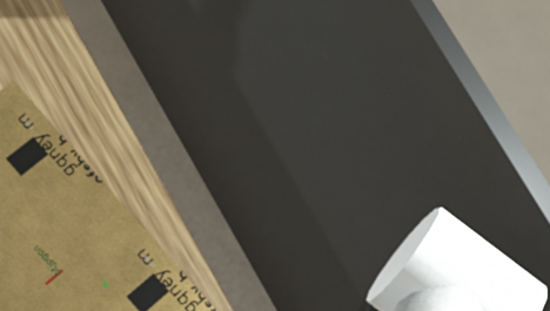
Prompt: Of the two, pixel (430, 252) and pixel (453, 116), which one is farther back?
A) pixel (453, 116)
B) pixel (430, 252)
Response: A)

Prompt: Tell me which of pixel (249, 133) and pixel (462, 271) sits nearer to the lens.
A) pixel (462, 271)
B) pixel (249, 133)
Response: A)

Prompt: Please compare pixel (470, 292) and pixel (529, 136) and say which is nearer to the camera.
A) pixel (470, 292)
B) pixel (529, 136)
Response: A)

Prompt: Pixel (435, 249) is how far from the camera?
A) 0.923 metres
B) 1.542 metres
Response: A)

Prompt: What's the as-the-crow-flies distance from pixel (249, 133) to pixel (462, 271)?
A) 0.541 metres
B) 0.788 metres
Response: B)

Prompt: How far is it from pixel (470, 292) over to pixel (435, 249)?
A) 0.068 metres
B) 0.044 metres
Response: B)

